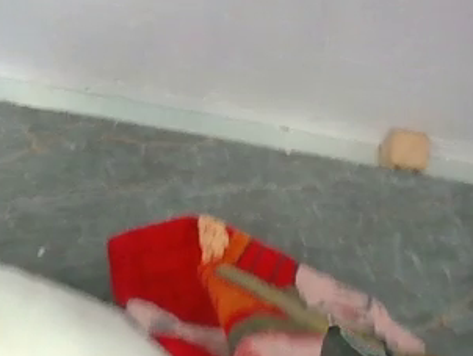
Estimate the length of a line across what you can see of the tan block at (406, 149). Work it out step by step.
Actual size ≈ 4.1 cm
Edges: (378, 146), (429, 153)
Apparent size = √((429 − 378)² + (153 − 146)²) = 51 px
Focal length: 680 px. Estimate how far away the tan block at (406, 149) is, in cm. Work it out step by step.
Depth = focal length × actual size ÷ apparent size = 680 × 4.1 ÷ 51 = 54.7 cm
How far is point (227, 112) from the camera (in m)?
0.56
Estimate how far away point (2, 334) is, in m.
0.35
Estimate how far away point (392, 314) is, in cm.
51.2
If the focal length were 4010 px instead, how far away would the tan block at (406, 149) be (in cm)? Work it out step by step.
Depth = focal length × actual size ÷ apparent size = 4010 × 4.1 ÷ 51 = 322.4 cm
